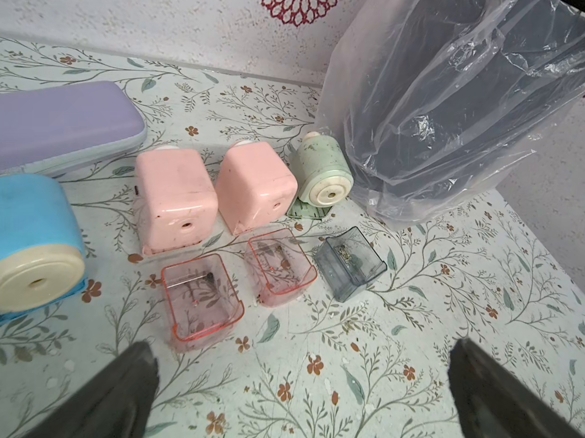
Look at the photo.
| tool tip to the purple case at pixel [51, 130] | 296 millimetres. |
